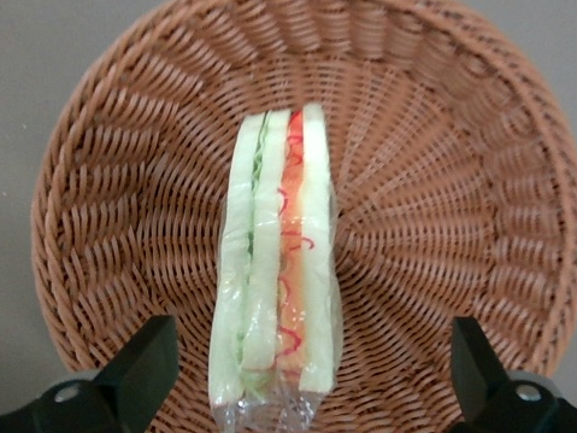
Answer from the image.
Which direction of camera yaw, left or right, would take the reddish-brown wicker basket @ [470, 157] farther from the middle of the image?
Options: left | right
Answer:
left
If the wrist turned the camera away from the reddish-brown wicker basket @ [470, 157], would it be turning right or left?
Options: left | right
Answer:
left
